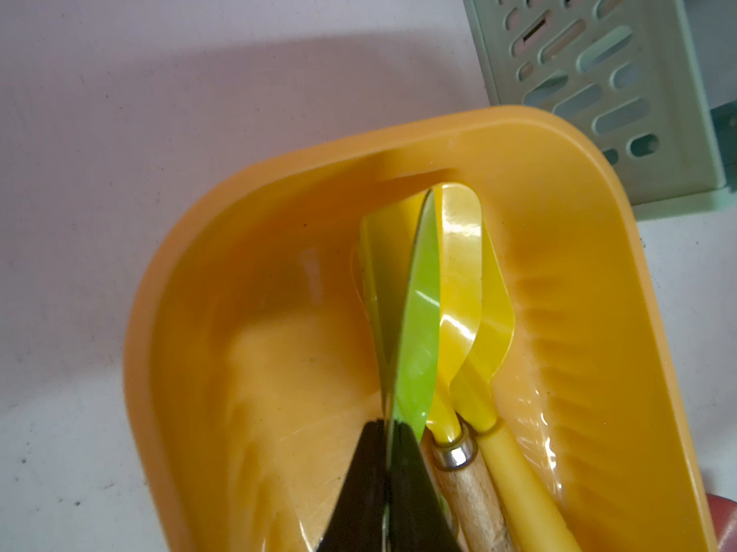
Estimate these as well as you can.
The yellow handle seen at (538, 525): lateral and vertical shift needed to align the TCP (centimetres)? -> The move is 6.8 cm right and 7.9 cm down.
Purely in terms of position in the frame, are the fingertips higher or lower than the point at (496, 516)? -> The fingertips are higher in the frame.
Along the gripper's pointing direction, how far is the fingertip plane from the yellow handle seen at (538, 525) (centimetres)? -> The yellow handle seen at (538, 525): 1.9 cm.
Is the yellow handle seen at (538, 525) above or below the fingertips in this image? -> In the image, the yellow handle seen at (538, 525) is below the fingertips.
